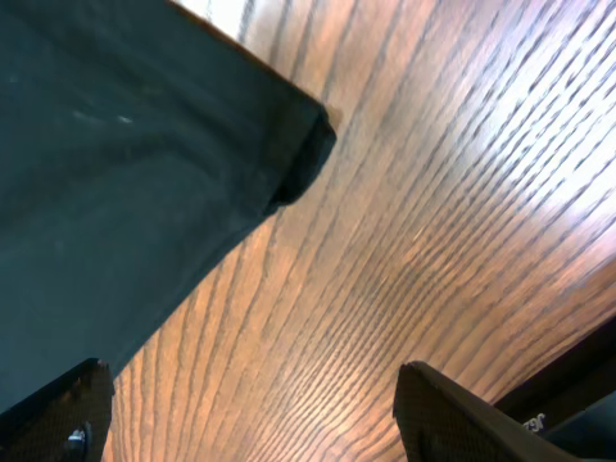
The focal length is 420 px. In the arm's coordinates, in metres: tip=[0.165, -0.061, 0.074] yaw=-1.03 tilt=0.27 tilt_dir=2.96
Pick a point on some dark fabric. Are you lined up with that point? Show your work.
Dark fabric: pixel (78, 145)
Going straight down, the gripper lands at: (292, 199)
Offset right in the image: about -0.087 m
Offset up in the image: about 0.013 m
Image right, in the arm's axes = (cos(yaw), sin(yaw)) = (cos(-1.03), sin(-1.03)) = (0.515, -0.857)
Image up, in the arm's axes = (-sin(yaw), cos(yaw)) = (0.857, 0.515)
Move = offset right * image right + offset up * image up = -0.087 * (0.515, -0.857) + 0.013 * (0.857, 0.515) = (-0.034, 0.081) m
Target = tip + move = (0.165, -0.061) + (-0.034, 0.081) = (0.131, 0.020) m
Length of the move = sqrt((-0.034)^2 + 0.081^2) = 0.088 m
Lined up (within 0.02 m)? 0.088 >= 0.02, so no
